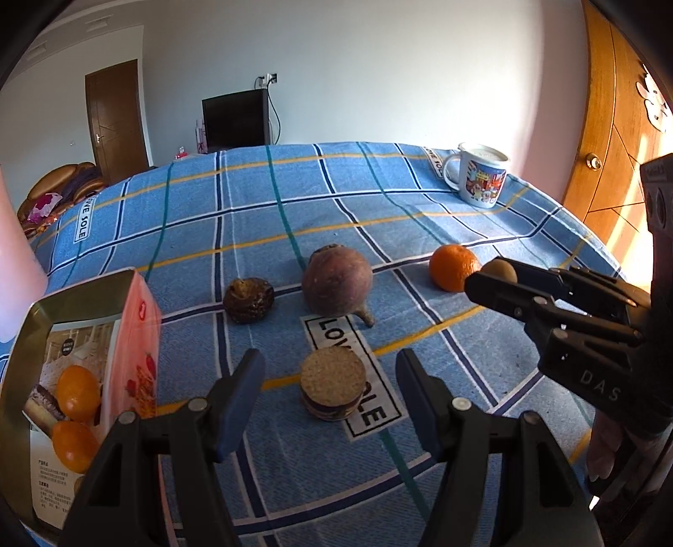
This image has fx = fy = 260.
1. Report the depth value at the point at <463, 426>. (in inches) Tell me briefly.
The distance between the lens and the point at <463, 426> is 2.4 inches.
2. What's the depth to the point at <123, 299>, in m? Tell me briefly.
Looking through the camera, the point at <123, 299> is about 0.164 meters away.
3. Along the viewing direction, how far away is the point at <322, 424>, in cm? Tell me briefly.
The distance from the camera to the point at <322, 424> is 12.8 centimeters.
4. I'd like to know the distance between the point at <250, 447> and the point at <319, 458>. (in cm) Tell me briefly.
The point at <250, 447> and the point at <319, 458> sit about 3.7 centimeters from each other.
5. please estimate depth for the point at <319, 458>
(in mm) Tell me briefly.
Relative to the camera, the point at <319, 458> sits at a depth of 113 millimeters.
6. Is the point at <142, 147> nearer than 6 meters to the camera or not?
Yes
